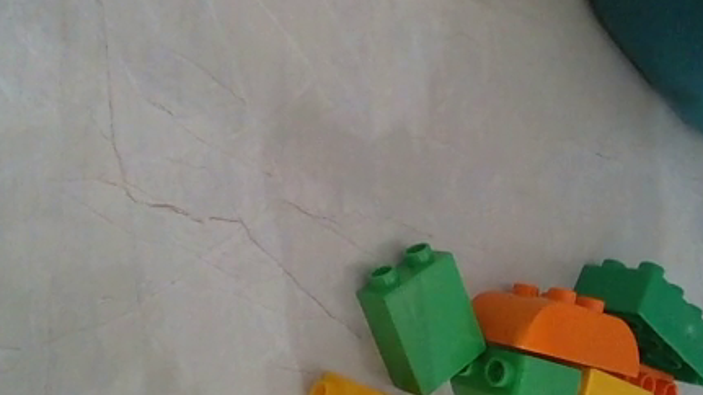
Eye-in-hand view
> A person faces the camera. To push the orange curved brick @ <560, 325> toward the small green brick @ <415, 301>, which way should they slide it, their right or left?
Right
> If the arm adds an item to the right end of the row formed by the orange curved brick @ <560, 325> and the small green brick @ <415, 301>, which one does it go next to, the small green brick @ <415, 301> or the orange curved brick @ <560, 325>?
The orange curved brick
